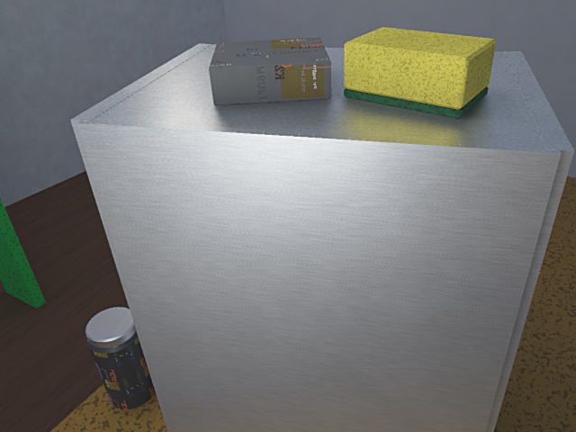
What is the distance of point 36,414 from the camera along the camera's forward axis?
1699mm

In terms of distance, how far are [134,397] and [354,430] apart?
379 millimetres

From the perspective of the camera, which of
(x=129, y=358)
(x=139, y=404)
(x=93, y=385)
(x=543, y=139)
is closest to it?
(x=543, y=139)

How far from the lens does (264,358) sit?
425 mm

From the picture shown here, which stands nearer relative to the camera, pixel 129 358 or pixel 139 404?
pixel 129 358

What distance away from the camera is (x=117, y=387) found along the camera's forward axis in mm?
682

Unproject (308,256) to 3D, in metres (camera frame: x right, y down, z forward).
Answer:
(0.015, 0.029, 0.350)

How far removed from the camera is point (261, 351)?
0.420m

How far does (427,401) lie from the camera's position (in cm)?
40.1

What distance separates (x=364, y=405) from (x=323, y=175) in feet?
0.747

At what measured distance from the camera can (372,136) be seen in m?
0.297

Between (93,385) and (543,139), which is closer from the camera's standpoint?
(543,139)

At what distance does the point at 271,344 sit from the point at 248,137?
0.618 ft

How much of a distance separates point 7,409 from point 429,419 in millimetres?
1772

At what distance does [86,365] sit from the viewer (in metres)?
1.866

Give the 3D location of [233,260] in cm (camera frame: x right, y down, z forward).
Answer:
(-4.1, 3.4, 37.2)

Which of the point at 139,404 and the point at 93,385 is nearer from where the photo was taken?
the point at 139,404

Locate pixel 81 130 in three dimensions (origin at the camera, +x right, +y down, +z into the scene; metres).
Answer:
(-0.142, -0.059, 0.343)

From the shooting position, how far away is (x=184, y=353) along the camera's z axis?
449mm

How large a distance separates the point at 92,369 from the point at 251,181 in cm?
177.8

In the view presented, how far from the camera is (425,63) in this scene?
30.9 centimetres

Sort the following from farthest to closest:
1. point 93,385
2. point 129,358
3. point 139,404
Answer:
1. point 93,385
2. point 139,404
3. point 129,358

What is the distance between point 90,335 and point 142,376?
0.327 feet
